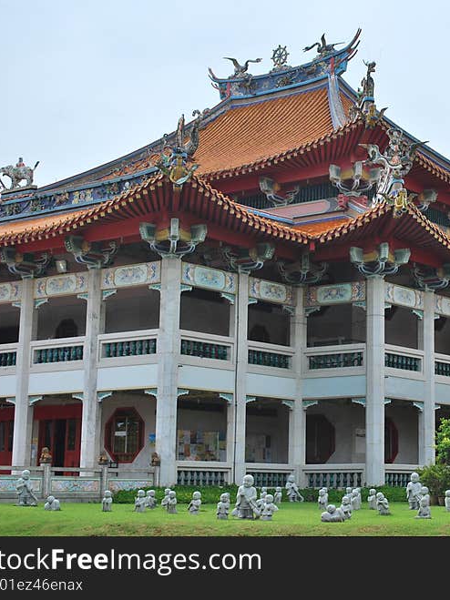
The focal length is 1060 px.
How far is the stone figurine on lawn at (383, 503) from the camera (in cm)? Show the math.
Edge pixels: (380, 491), (384, 515)
Physical size ≈ 38.7 cm
Size in pixels = √((384 − 380)² + (515 − 491)²) = 24 px
Distance = focal length × physical size ÷ size in pixels = 1060 × 38.7 ÷ 24 = 1709.2 cm
